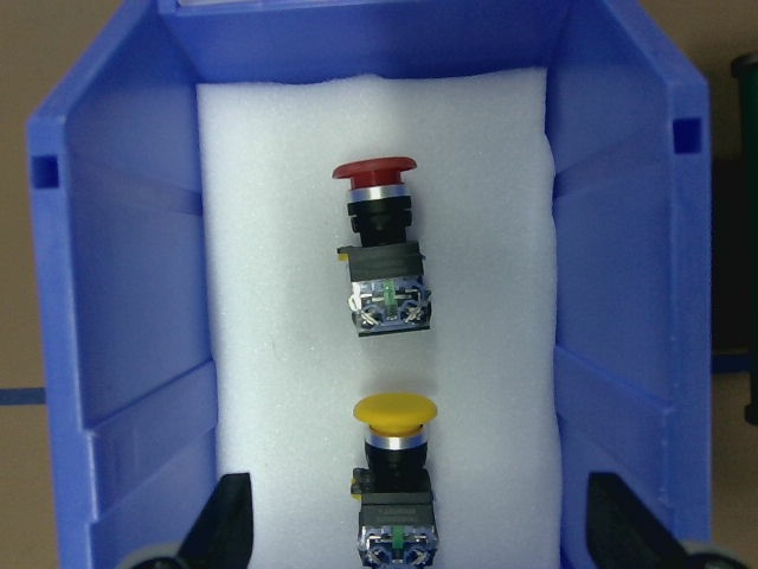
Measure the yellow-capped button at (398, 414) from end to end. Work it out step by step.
Actual size ≈ 3.8 cm
Edge pixels: (354, 414), (436, 414)
Size in the image = 436 - 354 = 82 px
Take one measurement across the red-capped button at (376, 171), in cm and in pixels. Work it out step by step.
Actual size ≈ 3.7 cm
Edge pixels: (333, 177), (414, 167)
Size in the image = √((414 - 333)² + (177 - 167)²) = 82 px
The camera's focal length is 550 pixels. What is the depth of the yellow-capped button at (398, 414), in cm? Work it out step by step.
Distance = focal length × actual size / size in the image = 550 × 3.8 / 82 = 25.5 cm
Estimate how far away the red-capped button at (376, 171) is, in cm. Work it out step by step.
Distance = focal length × actual size / size in the image = 550 × 3.7 / 82 = 24.8 cm
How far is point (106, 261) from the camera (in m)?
0.186
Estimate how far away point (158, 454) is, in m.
0.214
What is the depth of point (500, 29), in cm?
24.3
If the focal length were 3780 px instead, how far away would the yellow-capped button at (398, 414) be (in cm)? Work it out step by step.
Distance = focal length × actual size / size in the image = 3780 × 3.8 / 82 = 175.2 cm
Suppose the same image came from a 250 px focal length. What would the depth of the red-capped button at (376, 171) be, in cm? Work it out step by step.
Distance = focal length × actual size / size in the image = 250 × 3.7 / 82 = 11.3 cm
